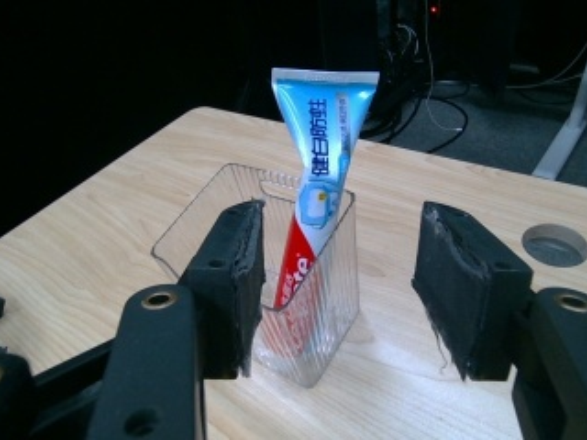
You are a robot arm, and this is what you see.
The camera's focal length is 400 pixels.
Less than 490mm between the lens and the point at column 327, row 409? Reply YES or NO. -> YES.
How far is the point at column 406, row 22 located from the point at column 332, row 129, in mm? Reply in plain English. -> The actual distance between the point at column 406, row 22 and the point at column 332, row 129 is close to 1702mm.
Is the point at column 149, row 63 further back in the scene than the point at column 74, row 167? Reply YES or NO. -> YES.
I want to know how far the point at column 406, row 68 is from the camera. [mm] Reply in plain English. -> The z-distance from the camera to the point at column 406, row 68 is 1677mm.
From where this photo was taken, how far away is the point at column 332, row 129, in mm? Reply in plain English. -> The camera sees the point at column 332, row 129 at a depth of 214mm.
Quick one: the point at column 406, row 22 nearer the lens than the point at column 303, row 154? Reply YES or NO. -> NO.
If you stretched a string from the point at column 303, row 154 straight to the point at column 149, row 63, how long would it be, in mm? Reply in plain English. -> From the point at column 303, row 154 to the point at column 149, row 63 it is 1024mm.
